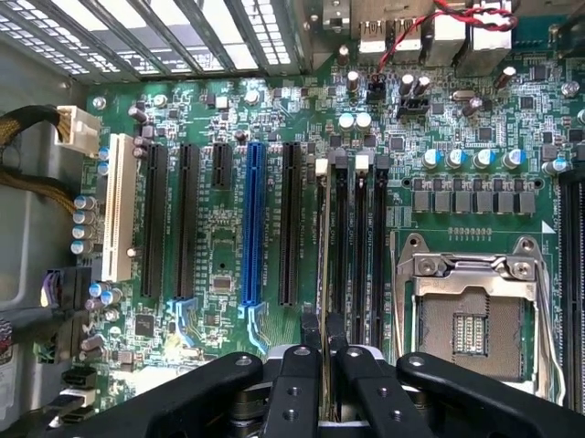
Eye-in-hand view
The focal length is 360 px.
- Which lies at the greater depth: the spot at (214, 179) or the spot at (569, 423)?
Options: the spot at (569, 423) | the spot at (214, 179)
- the spot at (214, 179)
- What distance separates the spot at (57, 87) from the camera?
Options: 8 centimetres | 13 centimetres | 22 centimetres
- 22 centimetres
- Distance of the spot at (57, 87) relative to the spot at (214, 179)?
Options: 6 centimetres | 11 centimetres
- 11 centimetres
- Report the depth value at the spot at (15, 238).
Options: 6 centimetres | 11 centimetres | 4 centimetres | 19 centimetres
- 19 centimetres
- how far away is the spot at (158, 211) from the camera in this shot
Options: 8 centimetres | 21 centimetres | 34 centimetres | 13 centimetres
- 21 centimetres
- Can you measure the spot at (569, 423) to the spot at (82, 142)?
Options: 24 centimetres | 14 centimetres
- 24 centimetres
